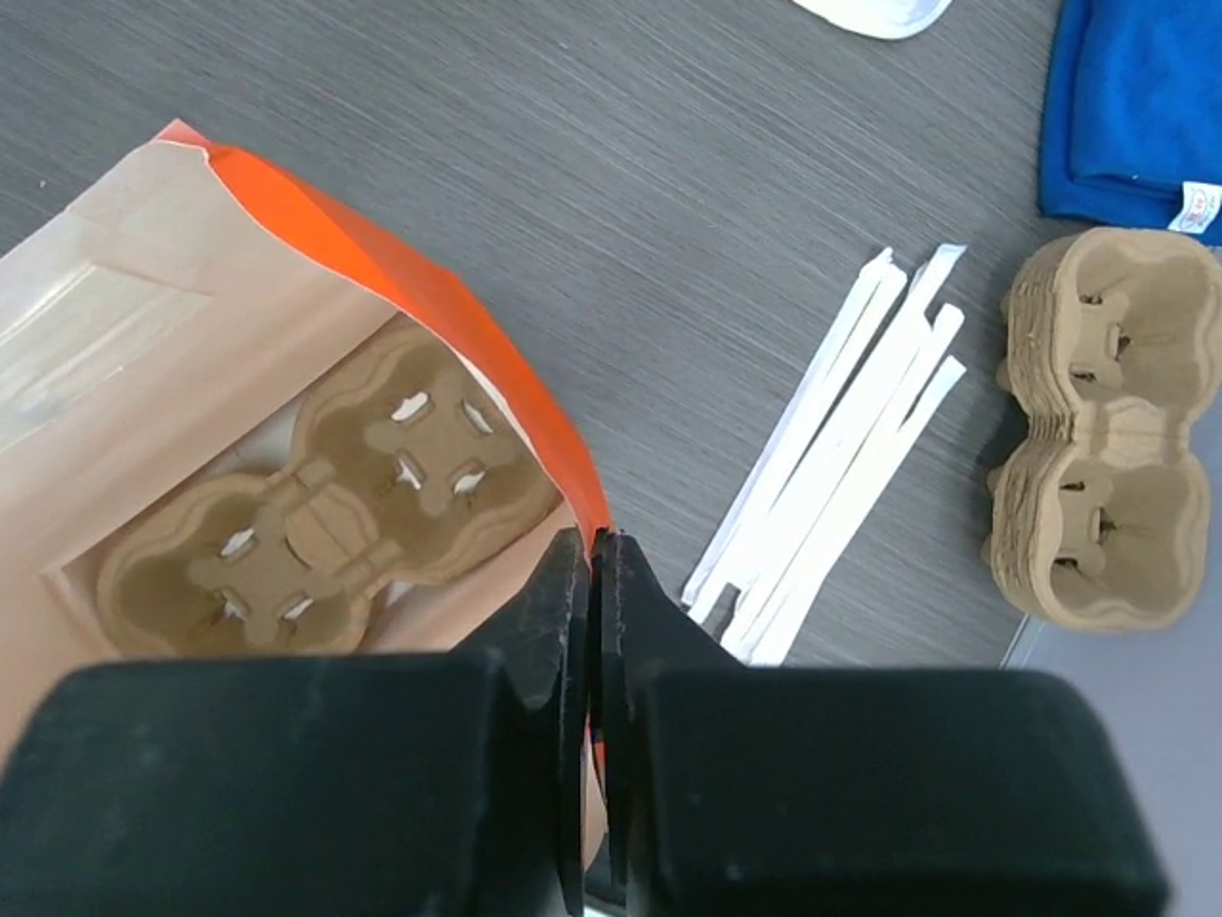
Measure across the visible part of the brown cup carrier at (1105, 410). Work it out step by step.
Physical span: about 21.0 cm
Edges: (1088, 630), (1120, 230)
Span in the image = sqrt((1120 - 1088)^2 + (630 - 230)^2) = 401 px
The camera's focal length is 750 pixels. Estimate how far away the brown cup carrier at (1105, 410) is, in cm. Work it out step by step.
Distance = focal length * physical span / span in the image = 750 * 21.0 / 401 = 39.3 cm
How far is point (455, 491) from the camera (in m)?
0.377
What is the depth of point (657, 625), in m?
0.093
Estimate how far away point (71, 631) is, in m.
0.333
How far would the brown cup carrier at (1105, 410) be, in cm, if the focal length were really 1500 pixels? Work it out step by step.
Distance = focal length * physical span / span in the image = 1500 * 21.0 / 401 = 78.6 cm
